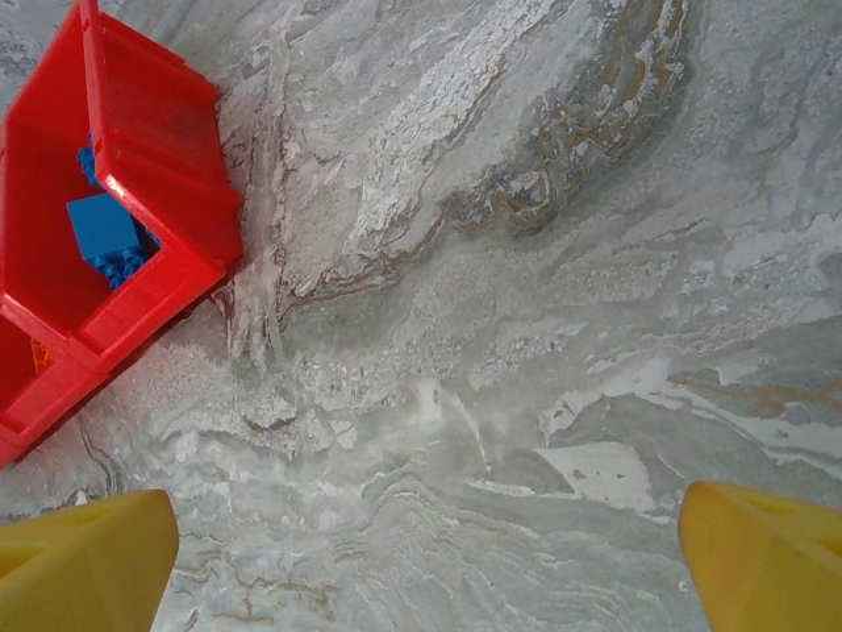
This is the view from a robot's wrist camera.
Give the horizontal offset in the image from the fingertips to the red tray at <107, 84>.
Should be 0.156m to the left.

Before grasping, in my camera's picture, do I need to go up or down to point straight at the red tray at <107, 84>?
Up from the camera's view.

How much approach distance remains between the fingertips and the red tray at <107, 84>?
Estimated 0.208m.

